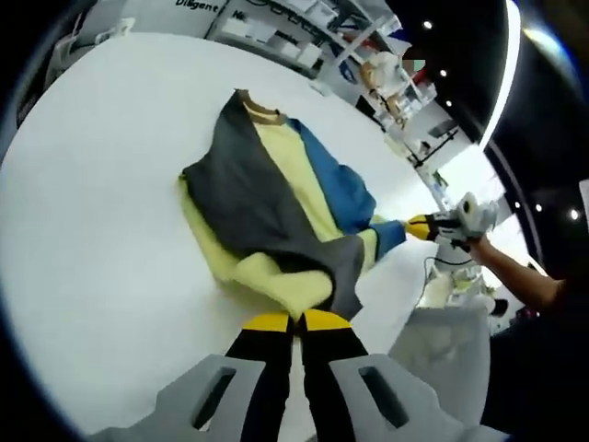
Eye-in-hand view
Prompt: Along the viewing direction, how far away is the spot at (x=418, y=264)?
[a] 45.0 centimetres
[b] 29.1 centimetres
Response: a

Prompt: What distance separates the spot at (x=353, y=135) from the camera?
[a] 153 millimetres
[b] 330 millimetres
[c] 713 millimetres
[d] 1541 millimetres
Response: c

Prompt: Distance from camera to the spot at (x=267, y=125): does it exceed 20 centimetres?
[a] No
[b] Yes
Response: b

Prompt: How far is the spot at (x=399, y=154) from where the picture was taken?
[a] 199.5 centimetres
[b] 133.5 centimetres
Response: b

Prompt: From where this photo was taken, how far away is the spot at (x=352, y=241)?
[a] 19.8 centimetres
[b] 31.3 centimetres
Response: a

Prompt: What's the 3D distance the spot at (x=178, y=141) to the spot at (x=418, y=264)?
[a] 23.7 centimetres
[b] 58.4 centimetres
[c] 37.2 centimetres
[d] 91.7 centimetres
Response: b

